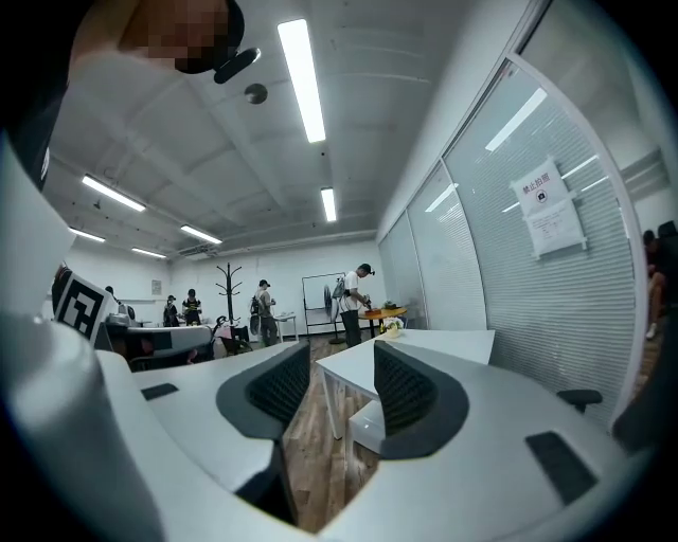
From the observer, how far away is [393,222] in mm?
3017

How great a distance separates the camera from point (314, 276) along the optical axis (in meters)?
4.66

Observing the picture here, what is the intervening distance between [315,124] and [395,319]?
2.07m

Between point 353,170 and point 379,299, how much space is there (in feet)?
11.19

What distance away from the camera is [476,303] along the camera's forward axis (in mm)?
1165

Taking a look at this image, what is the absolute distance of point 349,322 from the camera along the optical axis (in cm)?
257.4

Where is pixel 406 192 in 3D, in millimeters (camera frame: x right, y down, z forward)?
(1009, -1155, 2259)

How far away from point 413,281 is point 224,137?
3.99 metres

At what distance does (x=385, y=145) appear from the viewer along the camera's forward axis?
2431mm

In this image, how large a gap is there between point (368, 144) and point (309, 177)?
1.48 m

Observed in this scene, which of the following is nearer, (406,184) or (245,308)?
(406,184)

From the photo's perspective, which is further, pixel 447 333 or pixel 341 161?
pixel 341 161

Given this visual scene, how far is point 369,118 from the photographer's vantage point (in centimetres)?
189.0

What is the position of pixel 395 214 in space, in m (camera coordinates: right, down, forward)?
(1.029, -0.986, 2.864)

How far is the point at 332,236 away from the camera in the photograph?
14.464 feet

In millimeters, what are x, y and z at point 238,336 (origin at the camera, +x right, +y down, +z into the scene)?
(-3128, 2136, 4200)

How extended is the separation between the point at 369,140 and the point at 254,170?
2228mm

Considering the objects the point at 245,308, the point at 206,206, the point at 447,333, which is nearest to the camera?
the point at 447,333

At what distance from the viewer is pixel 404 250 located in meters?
2.77

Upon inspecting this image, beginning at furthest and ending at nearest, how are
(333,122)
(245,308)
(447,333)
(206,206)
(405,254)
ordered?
(245,308)
(206,206)
(405,254)
(333,122)
(447,333)

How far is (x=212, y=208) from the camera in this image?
3.59 m

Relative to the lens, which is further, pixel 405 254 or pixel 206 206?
pixel 206 206

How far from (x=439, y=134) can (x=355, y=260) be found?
385.6 centimetres
